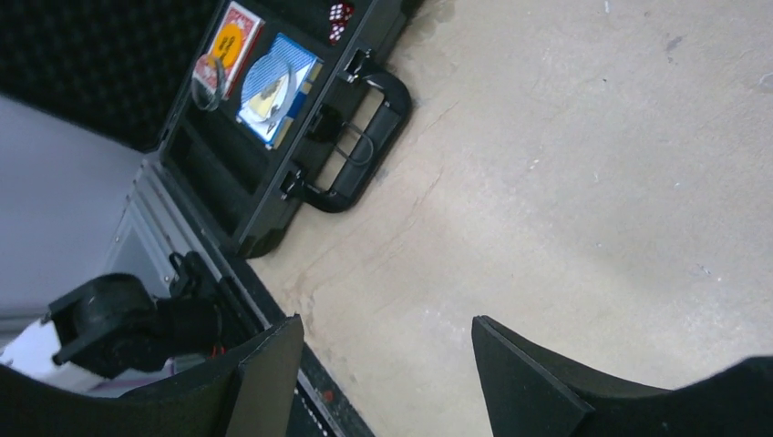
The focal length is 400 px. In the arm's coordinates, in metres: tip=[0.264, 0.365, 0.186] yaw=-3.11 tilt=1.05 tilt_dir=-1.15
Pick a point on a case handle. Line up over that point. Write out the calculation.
Case handle: at (334, 199)
Spot straight below the gripper: (517, 309)
Gap right in the image ≈ -0.153 m
Gap up in the image ≈ 0.099 m
Image right, in the arm's axes = (cos(yaw), sin(yaw)) = (cos(-3.11), sin(-3.11)) = (-1.000, -0.032)
Image up, in the arm's axes = (-sin(yaw), cos(yaw)) = (0.032, -1.000)
Move = gap right × image right + gap up × image up = -0.153 × (-1.000, -0.032) + 0.099 × (0.032, -1.000) = (0.156, -0.094) m
Target = tip + move = (0.264, 0.365) + (0.156, -0.094) = (0.420, 0.271) m
Distance to move = √(0.156² + (-0.094)²) = 0.182 m
Lined up before moving (within 0.02 m)? 0.182 ≥ 0.02, so no
